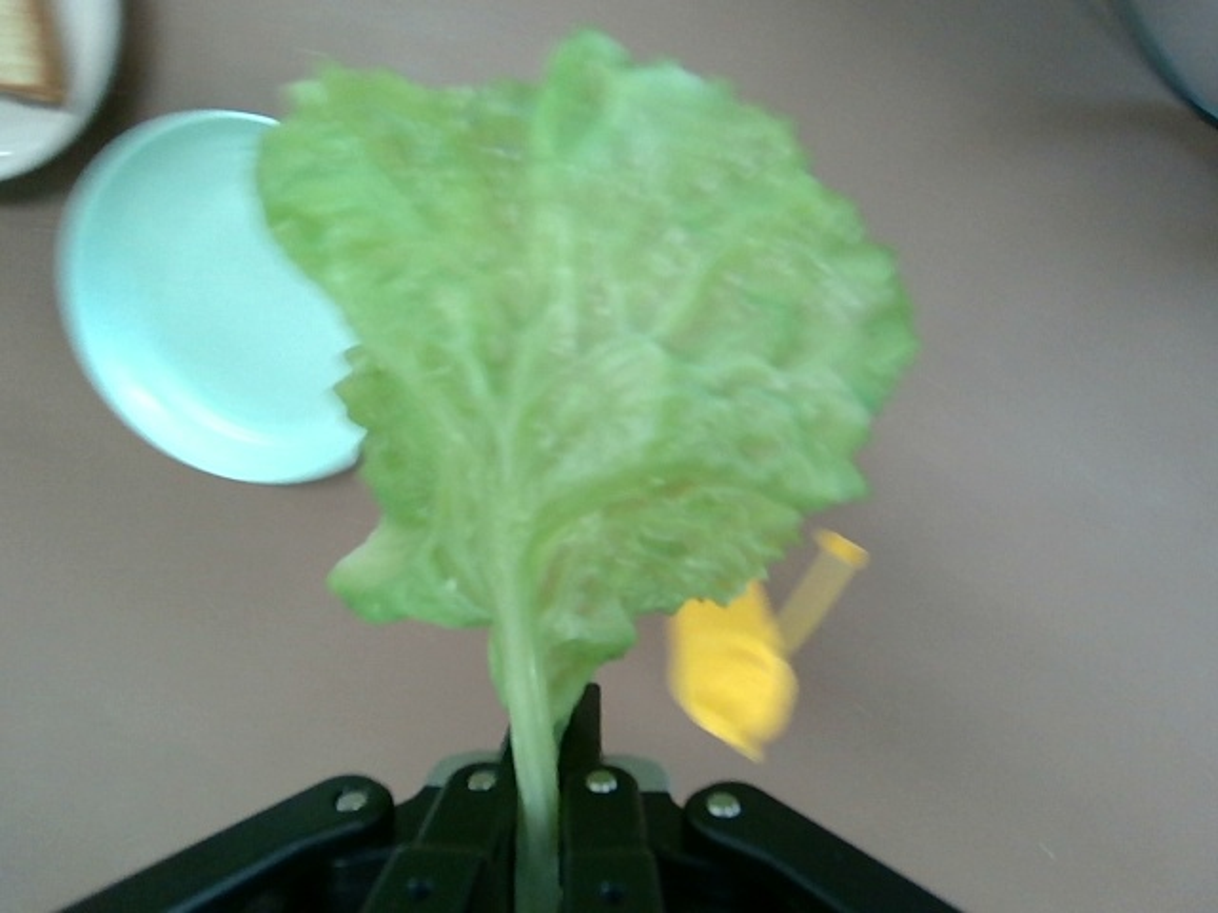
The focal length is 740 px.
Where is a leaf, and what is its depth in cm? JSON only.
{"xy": [592, 364], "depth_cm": 19.0}
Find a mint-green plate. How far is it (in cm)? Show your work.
Pixel: (174, 324)
Edge pixels: (135, 128), (262, 484)
Size in the image = sqrt((262 - 135)^2 + (484 - 128)^2) = 378 px
True size: about 19.9 cm
Depth = focal length * true size / size in the image = 740 * 19.9 / 378 = 39.0 cm
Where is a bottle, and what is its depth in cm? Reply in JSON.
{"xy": [733, 666], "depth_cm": 31.0}
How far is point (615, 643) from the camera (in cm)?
19.1
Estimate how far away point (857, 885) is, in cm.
9.3
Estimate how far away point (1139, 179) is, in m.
0.39
